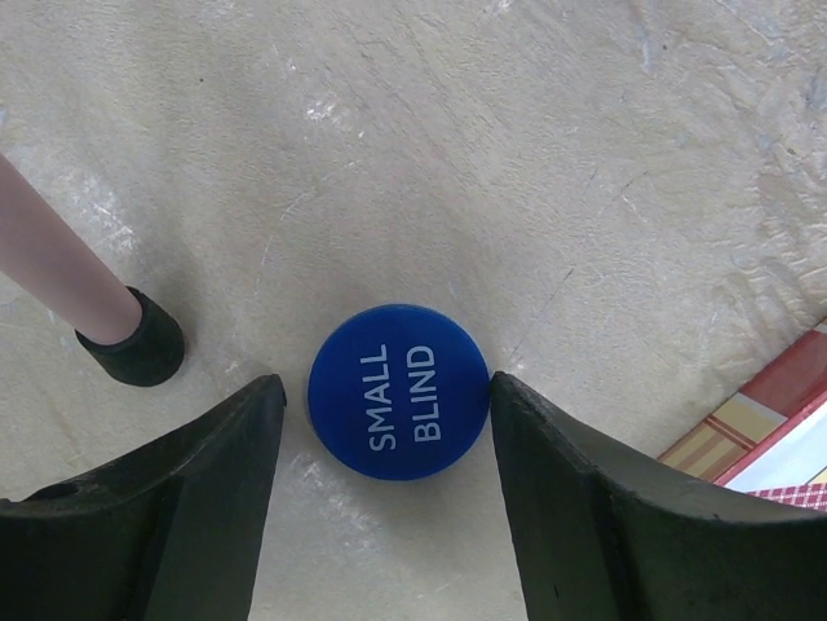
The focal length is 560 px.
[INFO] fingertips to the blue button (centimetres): 1.0
